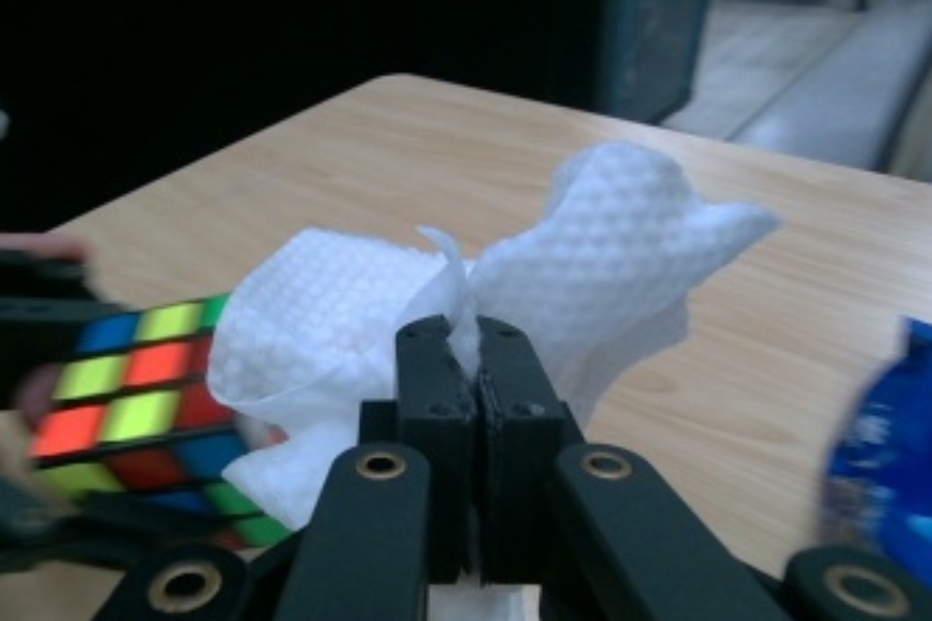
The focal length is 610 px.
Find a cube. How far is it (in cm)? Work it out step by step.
Location: (141, 403)
Opposite edges: (36, 468), (238, 418)
Size in the image = sqrt((238 - 36)**2 + (468 - 418)**2) = 208 px
Real size ~ 5.2 cm
Distance from the camera = focal length * real size / size in the image = 610 * 5.2 / 208 = 15.2 cm
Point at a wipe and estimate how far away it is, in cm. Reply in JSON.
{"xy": [627, 234], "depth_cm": 11.5}
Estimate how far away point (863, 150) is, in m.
1.639
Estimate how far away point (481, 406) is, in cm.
8.5
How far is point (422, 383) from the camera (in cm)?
8.5
